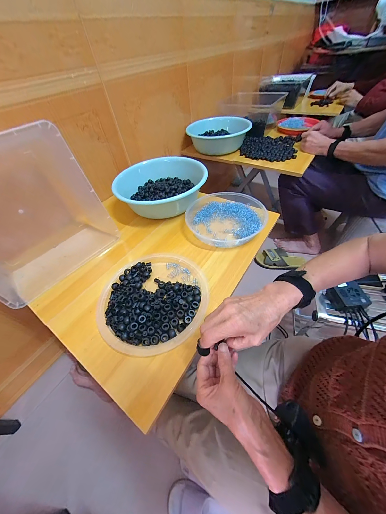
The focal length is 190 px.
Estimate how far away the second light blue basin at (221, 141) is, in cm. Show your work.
Edge pixels: (185, 132), (251, 127)
Real size ≈ 32.1 cm
Apparent size = √((251 − 185)² + (132 − 127)²) = 66 px
Depth = focal length × real size / apparent size = 190 × 32.1 / 66 = 92.4 cm
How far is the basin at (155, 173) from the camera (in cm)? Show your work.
Edge pixels: (111, 191), (208, 175)
Real size ≈ 32.5 cm
Apparent size = √((208 − 111)² + (191 − 175)²) = 98 px
Depth = focal length × real size / apparent size = 190 × 32.5 / 98 = 63.0 cm
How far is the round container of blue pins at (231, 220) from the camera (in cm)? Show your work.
Edge pixels: (185, 218), (268, 218)
Real size ≈ 24.6 cm
Apparent size = 268 − 185 = 83 px
Depth = focal length × real size / apparent size = 190 × 24.6 / 83 = 56.3 cm
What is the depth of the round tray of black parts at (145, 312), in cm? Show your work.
Edge pixels: (97, 305), (207, 305)
Real size ≈ 24.4 cm
Apparent size = 207 − 97 = 110 px
Depth = focal length × real size / apparent size = 190 × 24.4 / 110 = 42.1 cm
